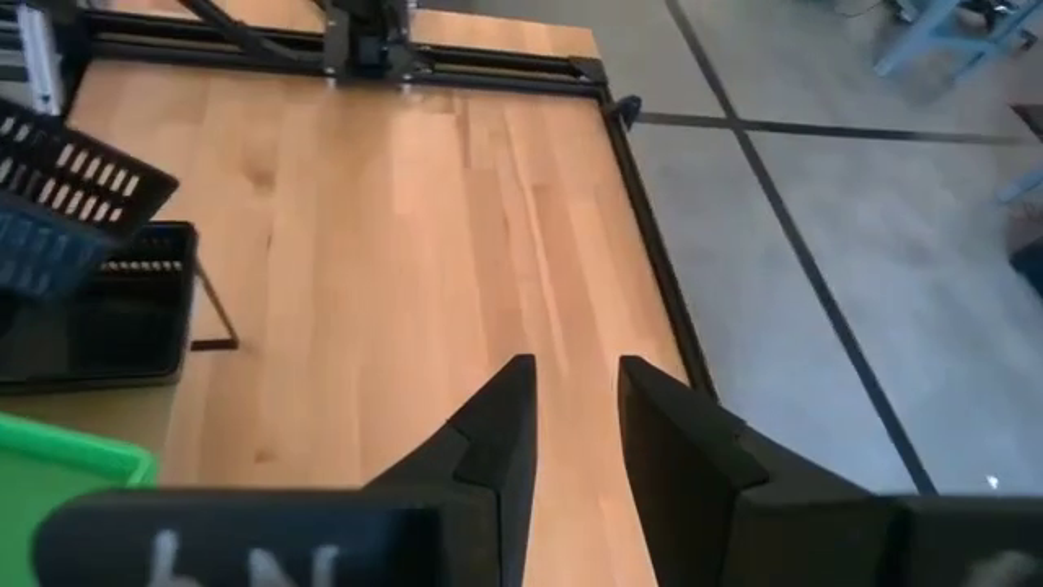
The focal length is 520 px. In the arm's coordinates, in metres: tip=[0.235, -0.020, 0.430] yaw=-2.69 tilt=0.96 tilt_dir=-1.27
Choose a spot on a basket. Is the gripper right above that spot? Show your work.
Basket: pixel (74, 206)
Going straight down, the gripper lands at: (430, 579)
Error right in the picture ≈ -0.253 m
Error up in the picture ≈ 0.176 m
Picture right, in the arm's axes = (cos(yaw), sin(yaw)) = (cos(-2.69), sin(-2.69)) = (-0.900, -0.436)
Picture up, in the arm's axes = (-sin(yaw), cos(yaw)) = (0.436, -0.900)
Move = error right × picture right + error up × picture up = -0.253 × (-0.900, -0.436) + 0.176 × (0.436, -0.900) = (0.304, -0.048) m
New position = tip + move = (0.235, -0.020) + (0.304, -0.048) = (0.539, -0.068) m
Distance to move = √(0.304² + (-0.048)²) = 0.308 m
Lined up (within 0.02 m)? 0.308 ≥ 0.02, so no
